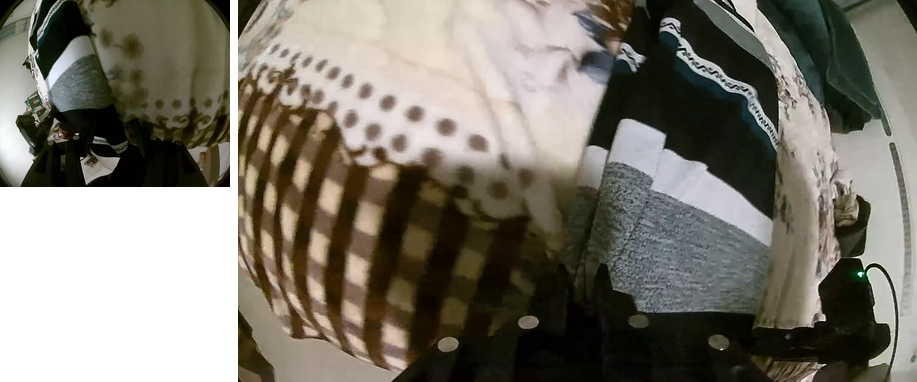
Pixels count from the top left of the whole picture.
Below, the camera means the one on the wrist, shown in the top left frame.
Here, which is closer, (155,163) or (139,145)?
(155,163)

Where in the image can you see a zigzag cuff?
(120, 146)

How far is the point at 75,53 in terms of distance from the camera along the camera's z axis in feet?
0.26

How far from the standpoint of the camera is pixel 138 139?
0.270 feet

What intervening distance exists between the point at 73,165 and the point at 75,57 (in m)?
0.10

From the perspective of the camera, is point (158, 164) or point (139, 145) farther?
point (139, 145)

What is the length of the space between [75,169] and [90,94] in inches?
3.08

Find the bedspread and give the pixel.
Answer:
(165, 57)

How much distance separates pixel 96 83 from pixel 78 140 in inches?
2.44

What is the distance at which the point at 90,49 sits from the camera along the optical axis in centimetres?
8.3

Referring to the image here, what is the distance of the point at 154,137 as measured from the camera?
0.07m

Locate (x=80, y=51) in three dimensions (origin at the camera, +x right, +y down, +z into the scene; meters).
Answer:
(-0.036, -0.049, 0.079)

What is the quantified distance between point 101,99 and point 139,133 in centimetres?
5.8

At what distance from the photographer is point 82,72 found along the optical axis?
0.290 feet

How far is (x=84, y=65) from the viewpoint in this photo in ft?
0.28

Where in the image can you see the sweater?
(74, 80)

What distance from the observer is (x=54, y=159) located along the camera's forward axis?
46mm

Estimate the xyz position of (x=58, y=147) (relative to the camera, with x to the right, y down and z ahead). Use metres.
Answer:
(-0.052, 0.046, 0.061)

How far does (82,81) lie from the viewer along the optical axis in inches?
3.63
